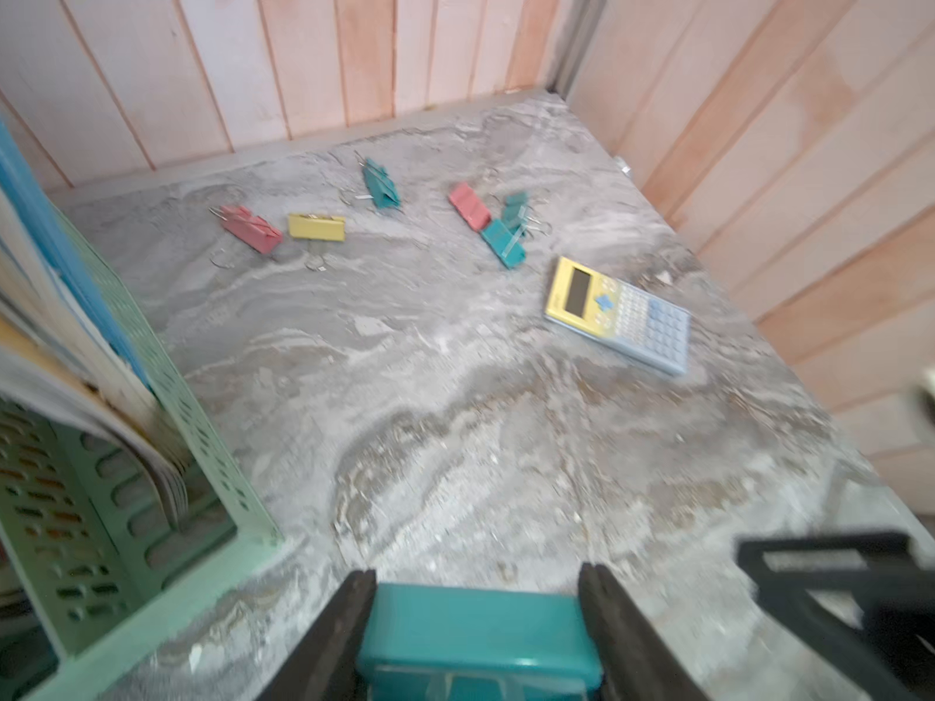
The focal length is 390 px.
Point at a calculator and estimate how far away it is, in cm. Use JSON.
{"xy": [616, 315], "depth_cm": 42.2}
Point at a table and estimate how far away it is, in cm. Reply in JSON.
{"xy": [410, 394], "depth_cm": 35.0}
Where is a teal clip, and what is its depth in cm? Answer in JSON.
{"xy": [477, 638], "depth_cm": 6.6}
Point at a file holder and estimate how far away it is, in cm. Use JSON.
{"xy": [126, 545], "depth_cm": 25.9}
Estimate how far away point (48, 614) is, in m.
0.18
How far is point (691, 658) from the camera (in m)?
0.32
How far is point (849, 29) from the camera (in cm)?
36.2
